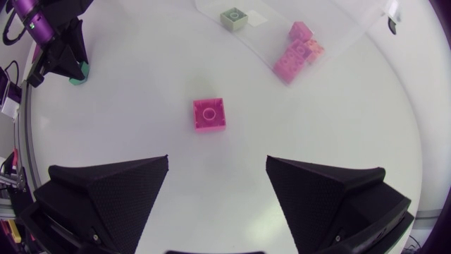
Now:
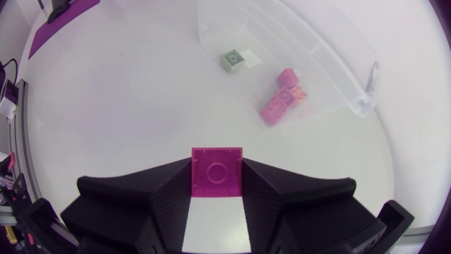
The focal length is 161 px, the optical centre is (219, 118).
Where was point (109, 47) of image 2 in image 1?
[105, 30]
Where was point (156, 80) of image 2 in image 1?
[151, 48]
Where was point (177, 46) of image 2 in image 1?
[174, 16]
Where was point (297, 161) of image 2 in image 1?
[325, 126]
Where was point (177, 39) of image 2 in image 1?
[173, 10]
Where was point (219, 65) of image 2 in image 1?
[220, 26]
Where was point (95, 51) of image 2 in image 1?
[92, 37]
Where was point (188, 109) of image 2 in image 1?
[187, 72]
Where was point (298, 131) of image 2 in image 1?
[321, 91]
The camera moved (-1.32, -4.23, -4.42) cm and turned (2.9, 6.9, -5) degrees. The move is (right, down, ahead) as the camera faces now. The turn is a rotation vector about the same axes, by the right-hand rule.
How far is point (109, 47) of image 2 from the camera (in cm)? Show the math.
Same point in image 1: (105, 30)
Lens distortion: too large to triangulate
Estimated depth ≈ 26.1 cm
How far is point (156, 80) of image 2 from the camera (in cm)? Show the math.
Same point in image 1: (151, 48)
Lens distortion: too large to triangulate
Estimated depth ≈ 25.4 cm
